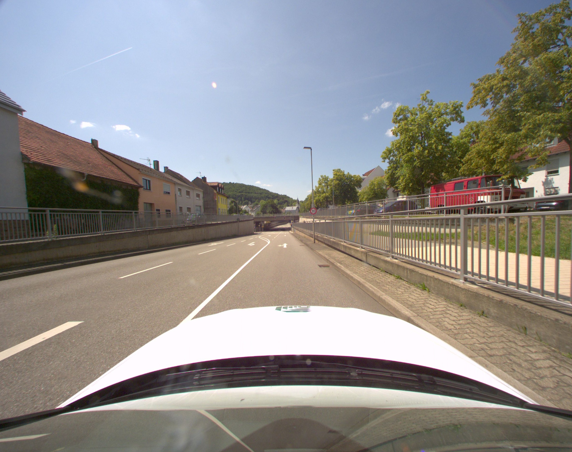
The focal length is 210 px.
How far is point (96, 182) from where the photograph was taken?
61.9 feet

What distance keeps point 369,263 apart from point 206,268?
5.95m

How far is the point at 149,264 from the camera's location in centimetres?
948

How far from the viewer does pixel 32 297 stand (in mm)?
4957

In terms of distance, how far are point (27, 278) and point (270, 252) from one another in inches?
389

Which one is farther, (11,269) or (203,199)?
(203,199)

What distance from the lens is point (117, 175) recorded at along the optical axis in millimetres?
22054

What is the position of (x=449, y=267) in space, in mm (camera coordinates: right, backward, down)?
(2937, -3951, 779)

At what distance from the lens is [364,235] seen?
26.5ft

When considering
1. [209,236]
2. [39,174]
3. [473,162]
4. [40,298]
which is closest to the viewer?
[40,298]

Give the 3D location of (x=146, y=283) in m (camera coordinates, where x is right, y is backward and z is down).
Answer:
(-4.10, -6.11, 1.67)

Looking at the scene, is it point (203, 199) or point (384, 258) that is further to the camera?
point (203, 199)

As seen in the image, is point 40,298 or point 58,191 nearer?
point 40,298

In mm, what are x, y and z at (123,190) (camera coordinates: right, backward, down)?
(-17082, -22003, -3434)

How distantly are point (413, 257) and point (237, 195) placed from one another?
132 ft

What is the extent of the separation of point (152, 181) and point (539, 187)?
44252mm

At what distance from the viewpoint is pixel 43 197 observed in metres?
14.1

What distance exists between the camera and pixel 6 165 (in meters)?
12.5

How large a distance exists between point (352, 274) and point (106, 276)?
7.92 metres

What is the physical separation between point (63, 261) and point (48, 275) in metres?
2.25

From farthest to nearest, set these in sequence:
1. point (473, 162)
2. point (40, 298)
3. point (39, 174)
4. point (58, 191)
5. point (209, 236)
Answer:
point (209, 236) > point (58, 191) > point (39, 174) > point (473, 162) > point (40, 298)

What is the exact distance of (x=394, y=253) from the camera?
5985 millimetres

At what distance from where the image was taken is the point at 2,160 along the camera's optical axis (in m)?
12.3
